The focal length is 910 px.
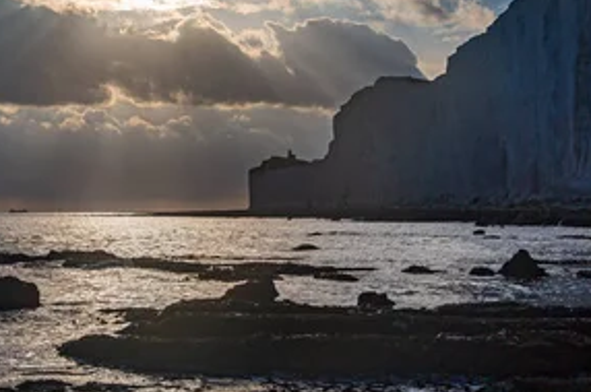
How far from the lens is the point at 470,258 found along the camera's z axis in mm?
59123

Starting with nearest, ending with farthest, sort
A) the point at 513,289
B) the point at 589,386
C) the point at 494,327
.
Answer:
the point at 589,386
the point at 494,327
the point at 513,289

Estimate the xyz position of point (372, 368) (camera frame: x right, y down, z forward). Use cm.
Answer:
(155, 352, 1914)

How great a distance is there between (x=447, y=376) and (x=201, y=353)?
201 inches

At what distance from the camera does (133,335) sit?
70.5 feet

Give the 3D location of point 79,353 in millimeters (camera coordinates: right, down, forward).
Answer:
(-4874, 3572, 20356)

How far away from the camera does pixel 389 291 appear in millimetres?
37999

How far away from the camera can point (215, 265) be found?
178 feet

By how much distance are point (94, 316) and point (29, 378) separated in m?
11.3

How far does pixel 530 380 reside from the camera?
17385 mm

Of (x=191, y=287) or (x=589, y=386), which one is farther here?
(x=191, y=287)

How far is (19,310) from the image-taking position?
30409mm

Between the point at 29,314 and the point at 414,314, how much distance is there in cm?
1249

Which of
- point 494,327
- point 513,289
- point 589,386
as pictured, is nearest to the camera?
point 589,386

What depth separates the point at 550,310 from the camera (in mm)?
27334

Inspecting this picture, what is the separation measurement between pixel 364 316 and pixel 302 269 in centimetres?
2616

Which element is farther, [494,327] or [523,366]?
[494,327]

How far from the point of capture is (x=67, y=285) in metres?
41.0

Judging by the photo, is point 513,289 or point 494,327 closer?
point 494,327

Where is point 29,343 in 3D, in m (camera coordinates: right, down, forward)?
(-6.62, 3.69, 22.35)

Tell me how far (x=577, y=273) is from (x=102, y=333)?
28909 mm

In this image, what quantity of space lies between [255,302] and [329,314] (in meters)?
3.87

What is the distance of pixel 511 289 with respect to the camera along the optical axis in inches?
1497
